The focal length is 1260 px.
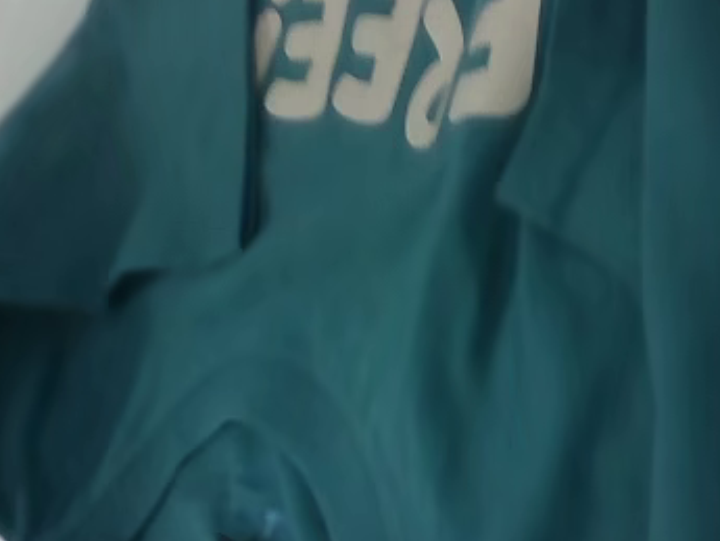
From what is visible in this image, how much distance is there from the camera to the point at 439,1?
0.392 meters

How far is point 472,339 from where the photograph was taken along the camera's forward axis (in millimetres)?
335

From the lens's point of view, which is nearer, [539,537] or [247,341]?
[539,537]

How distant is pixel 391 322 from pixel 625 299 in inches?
3.45

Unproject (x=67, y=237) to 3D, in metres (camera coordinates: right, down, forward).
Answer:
(-0.119, -0.014, 0.520)

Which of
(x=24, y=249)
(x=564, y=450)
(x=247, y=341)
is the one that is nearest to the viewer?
(x=564, y=450)

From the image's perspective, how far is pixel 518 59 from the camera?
333mm

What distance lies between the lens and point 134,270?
50.5 cm

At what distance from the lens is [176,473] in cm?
45.7

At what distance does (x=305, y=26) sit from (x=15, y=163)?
148mm

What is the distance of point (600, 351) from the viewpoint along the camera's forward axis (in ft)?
0.995

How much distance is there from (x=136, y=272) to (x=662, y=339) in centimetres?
28.6

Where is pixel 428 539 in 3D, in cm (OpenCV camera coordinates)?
(1.9, 7.3, 34.1)

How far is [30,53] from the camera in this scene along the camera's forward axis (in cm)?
66.1

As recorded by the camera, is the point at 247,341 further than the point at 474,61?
Yes

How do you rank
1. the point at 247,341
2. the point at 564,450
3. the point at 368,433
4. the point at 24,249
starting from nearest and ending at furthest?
the point at 564,450
the point at 368,433
the point at 247,341
the point at 24,249

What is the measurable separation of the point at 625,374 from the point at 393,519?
90 millimetres

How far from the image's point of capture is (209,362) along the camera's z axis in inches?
17.89

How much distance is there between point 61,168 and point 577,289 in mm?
284

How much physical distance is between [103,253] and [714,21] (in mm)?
296

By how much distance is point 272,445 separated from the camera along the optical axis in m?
0.413

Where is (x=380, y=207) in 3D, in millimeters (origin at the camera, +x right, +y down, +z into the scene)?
(7, -20, 393)

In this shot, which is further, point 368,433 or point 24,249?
point 24,249
